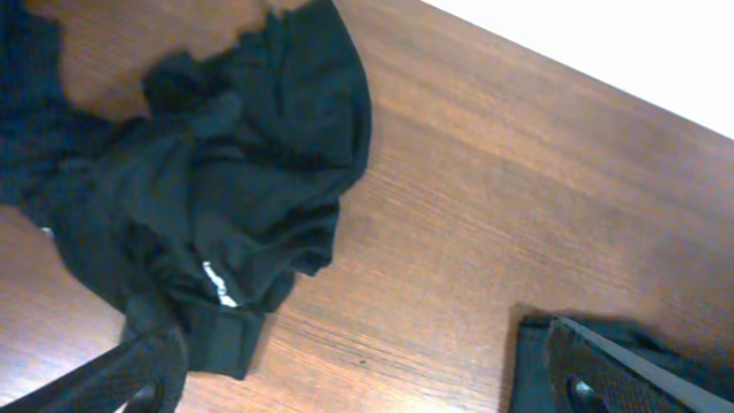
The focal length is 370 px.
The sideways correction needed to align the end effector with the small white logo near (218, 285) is 13.2 cm left.
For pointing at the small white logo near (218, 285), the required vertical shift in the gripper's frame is down.
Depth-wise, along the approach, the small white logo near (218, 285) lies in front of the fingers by 19.2 cm.
